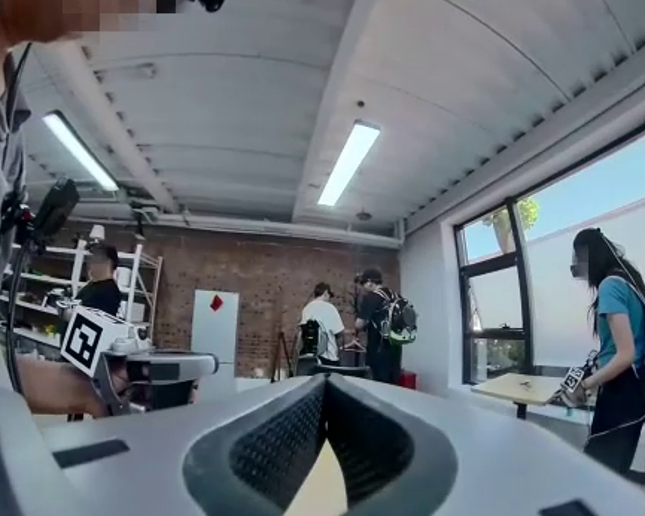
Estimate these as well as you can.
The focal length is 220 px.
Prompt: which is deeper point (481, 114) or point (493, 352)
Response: Point (493, 352)

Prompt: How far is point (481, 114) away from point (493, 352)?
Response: 261 cm

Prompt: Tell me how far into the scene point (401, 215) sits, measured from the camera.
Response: 351 cm

